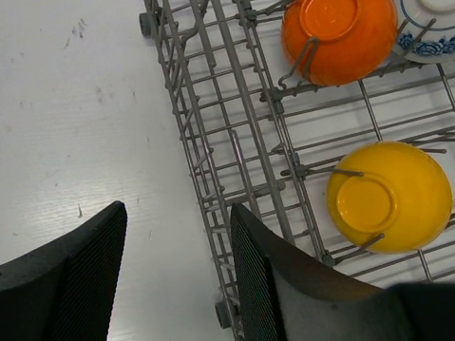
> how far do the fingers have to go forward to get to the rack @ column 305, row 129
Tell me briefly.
The rack: 23.6 centimetres.
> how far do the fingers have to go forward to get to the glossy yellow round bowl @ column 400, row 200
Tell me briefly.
The glossy yellow round bowl @ column 400, row 200: 9.7 centimetres.
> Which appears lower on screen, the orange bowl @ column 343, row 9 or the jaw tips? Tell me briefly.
The jaw tips are lower in the image.
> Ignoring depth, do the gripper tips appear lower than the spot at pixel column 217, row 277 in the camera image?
No.
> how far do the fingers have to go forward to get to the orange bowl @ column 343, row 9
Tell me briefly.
The orange bowl @ column 343, row 9: 25.0 centimetres.
